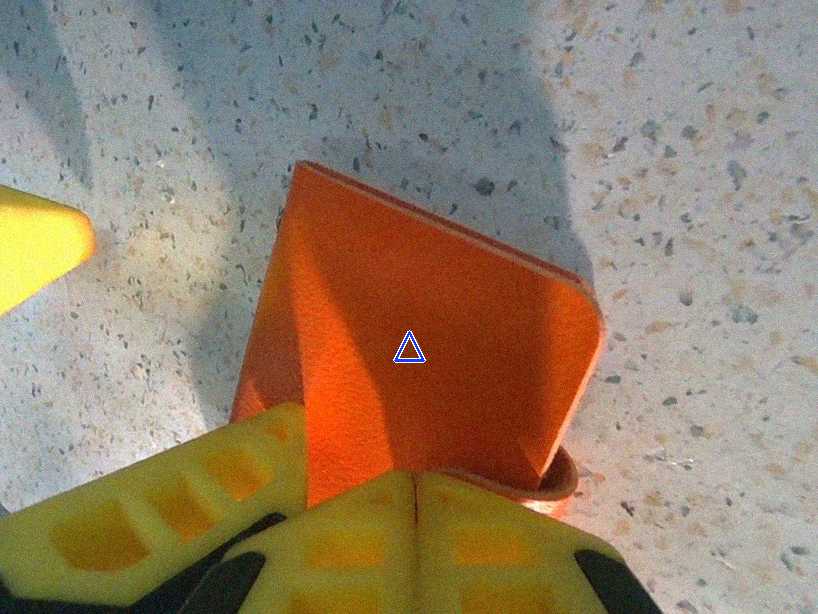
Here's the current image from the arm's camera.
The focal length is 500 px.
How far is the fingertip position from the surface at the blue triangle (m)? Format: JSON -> {"estimate_m": 0.028}
